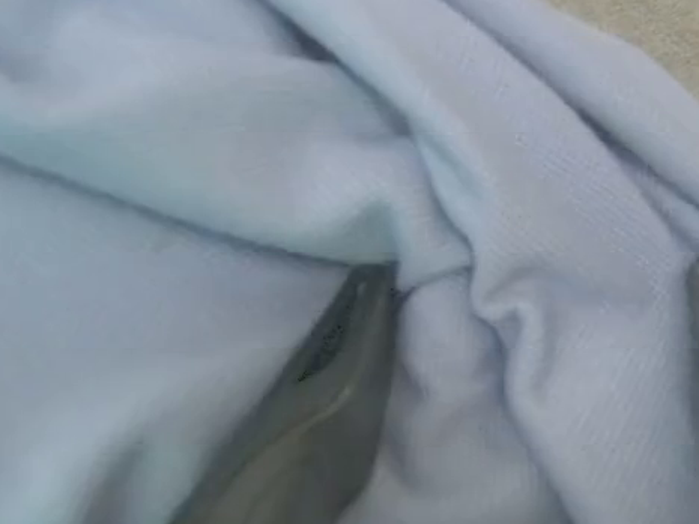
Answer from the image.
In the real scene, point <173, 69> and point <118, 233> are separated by 1 inch, point to point.
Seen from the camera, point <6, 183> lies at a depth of 4 inches.
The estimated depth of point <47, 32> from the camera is 5 inches.
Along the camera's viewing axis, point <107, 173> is 4 inches out.
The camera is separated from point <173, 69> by 4 inches.
